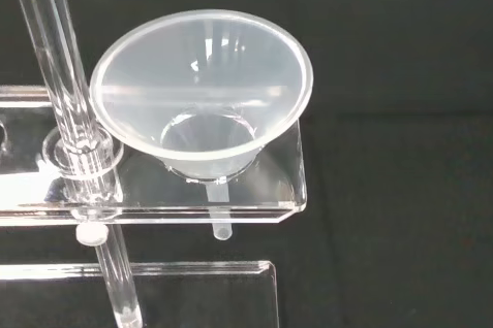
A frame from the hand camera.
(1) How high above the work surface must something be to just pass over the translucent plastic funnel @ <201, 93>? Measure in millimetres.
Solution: It reaches 225 mm.
